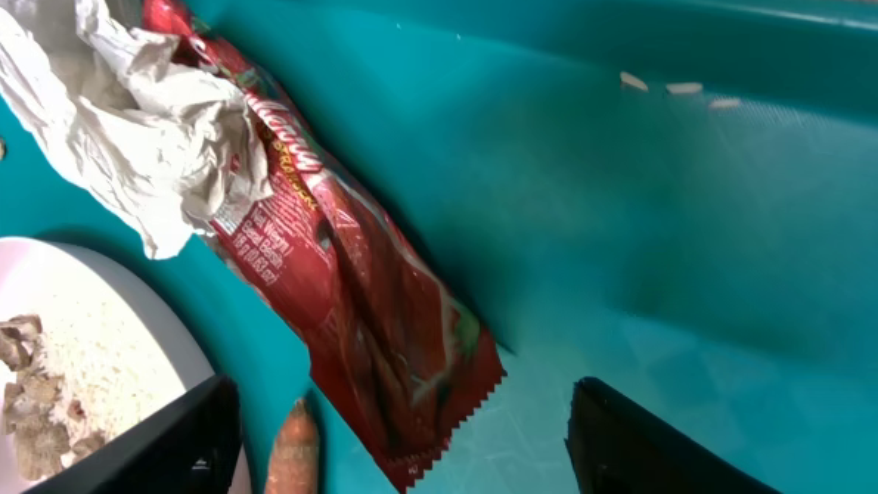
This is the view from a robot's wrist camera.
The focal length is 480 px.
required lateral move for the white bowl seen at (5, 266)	left
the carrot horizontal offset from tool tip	left: 3.5 cm
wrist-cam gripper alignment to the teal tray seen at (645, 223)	right: 5.6 cm; up: 2.6 cm
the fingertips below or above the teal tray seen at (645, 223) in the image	below
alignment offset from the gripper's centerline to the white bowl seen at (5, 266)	left: 17.5 cm; down: 3.1 cm
